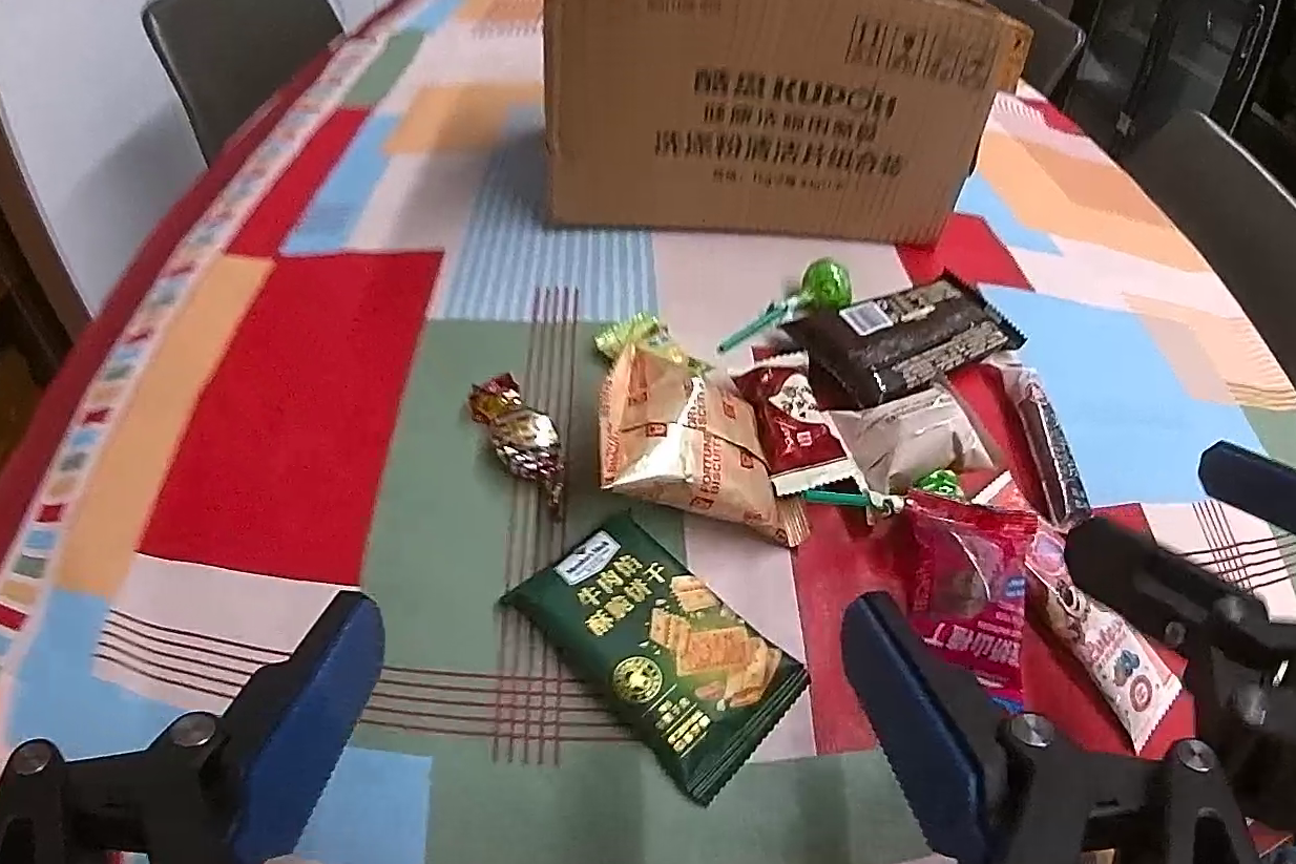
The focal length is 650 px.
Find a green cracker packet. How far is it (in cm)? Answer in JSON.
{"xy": [664, 656], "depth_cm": 18.2}
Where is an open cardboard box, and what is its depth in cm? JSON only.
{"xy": [758, 79], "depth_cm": 26.4}
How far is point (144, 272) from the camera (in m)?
0.303
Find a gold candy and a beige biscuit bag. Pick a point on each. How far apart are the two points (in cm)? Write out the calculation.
Gold candy: at (522, 436), depth ≈ 22.5 cm
Beige biscuit bag: at (685, 446), depth ≈ 19.9 cm
Offset across the image ≈ 5.4 cm
Depth offset = 22.5 − 19.9 = 2.6 cm
Distance = √(offset across the image² + depth offset²) = √(5.4² + 2.6²) = 6.0 cm
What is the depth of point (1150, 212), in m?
0.452
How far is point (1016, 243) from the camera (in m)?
0.369
